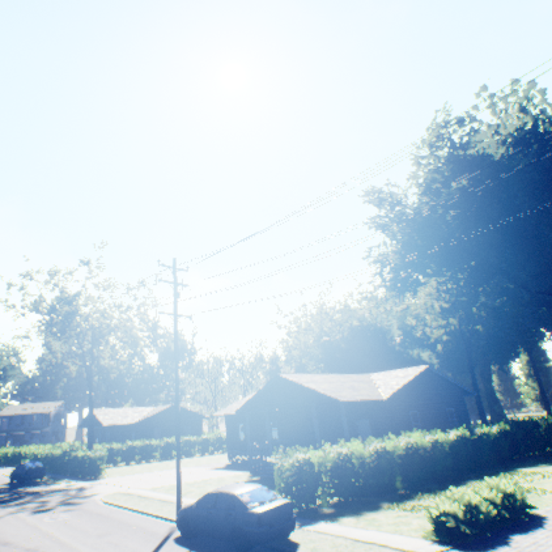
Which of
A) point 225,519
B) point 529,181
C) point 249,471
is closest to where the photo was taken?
point 225,519

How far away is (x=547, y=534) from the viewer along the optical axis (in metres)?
14.8

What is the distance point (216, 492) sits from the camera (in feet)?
51.2

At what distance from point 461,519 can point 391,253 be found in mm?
46548

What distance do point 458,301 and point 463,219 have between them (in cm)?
2484

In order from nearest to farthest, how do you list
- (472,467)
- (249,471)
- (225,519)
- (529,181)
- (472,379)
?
(225,519) < (472,467) < (249,471) < (529,181) < (472,379)

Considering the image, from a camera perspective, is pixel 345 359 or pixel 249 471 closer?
pixel 249 471

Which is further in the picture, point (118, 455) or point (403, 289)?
point (403, 289)

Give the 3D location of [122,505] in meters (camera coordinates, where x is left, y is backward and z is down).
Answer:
(8.33, -22.83, 12.05)

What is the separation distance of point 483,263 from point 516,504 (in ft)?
107

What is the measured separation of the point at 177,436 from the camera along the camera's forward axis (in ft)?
64.3

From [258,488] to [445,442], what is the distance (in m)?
15.3

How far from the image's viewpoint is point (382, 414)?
105 ft

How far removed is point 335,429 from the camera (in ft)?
114

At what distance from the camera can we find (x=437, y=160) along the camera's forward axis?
158ft

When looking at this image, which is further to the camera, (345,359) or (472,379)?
(345,359)

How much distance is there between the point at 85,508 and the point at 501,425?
27747 mm

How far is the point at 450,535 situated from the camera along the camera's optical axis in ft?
46.8

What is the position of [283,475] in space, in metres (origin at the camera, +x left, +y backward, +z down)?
(-0.13, -19.32, 8.48)

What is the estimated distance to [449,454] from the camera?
2789cm

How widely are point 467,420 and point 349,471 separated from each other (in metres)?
20.4

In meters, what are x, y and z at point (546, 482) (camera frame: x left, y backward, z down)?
(-13.00, -23.65, 9.89)

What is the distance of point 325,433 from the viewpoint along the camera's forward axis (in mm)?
35594
